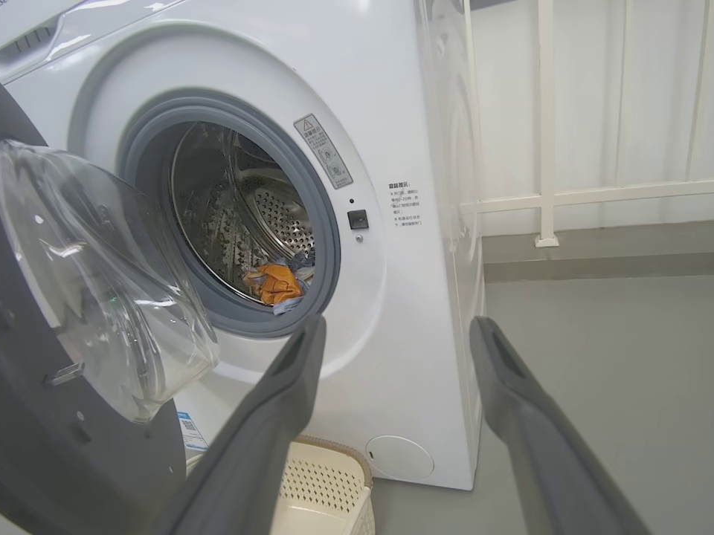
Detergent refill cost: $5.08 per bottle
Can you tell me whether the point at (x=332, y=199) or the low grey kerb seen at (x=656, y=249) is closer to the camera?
point at (x=332, y=199)
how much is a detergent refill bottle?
$5.08 per bottle
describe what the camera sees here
A gripper is in front of a white front-loading washing machine with some orange and blue-grey fabric in its drum, a cream basket below it, and a grey floor and white railing to the right.
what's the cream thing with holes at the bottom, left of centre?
It's a plastic basket.
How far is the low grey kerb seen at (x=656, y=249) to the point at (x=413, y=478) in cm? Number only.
100.4
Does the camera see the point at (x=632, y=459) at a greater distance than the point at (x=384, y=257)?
yes
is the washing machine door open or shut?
The washing machine door is open.
